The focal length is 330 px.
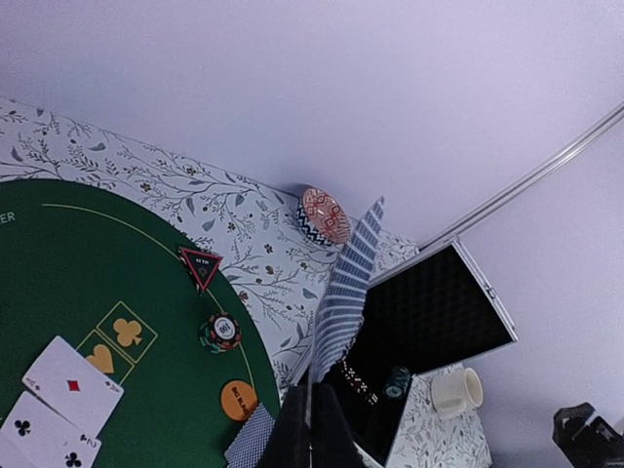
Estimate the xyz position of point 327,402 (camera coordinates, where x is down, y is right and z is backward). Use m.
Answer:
(0.045, 0.005, -0.080)

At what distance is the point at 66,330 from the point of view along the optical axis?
0.828 ft

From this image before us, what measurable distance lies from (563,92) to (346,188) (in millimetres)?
554

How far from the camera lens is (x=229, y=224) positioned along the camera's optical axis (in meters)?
0.493

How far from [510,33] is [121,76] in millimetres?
592

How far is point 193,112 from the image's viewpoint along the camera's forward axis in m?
0.438

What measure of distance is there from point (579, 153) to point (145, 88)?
1043 millimetres

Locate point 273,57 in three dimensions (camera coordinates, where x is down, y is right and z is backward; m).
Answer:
(-0.228, -0.047, -0.398)

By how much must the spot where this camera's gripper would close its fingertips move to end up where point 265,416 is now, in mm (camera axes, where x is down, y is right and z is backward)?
(170, -52, -257)

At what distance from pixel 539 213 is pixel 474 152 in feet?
1.069

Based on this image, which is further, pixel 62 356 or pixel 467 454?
pixel 467 454

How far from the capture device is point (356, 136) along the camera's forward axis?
0.563 metres

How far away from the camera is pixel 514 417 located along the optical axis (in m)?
0.691

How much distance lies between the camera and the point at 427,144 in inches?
24.39

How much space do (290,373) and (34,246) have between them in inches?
13.75

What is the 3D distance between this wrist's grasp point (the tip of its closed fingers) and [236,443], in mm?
280

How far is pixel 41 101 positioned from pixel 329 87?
41.9cm

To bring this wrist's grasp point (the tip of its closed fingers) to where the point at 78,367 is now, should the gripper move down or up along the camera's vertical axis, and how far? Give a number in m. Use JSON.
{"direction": "down", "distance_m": 0.077}

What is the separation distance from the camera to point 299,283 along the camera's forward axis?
21.06 inches

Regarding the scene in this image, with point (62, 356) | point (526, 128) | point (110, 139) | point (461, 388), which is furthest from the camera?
point (526, 128)

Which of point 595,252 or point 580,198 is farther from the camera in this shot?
point 580,198

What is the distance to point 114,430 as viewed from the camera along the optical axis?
233 millimetres

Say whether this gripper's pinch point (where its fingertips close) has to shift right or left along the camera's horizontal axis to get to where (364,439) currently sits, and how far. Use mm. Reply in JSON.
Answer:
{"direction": "right", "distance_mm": 79}

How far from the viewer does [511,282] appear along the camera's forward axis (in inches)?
31.93

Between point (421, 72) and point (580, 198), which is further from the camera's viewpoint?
point (580, 198)

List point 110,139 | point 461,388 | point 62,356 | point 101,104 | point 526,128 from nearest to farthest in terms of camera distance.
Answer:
point 62,356
point 101,104
point 110,139
point 461,388
point 526,128

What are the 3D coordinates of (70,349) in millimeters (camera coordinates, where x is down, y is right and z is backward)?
(113, -226, -245)
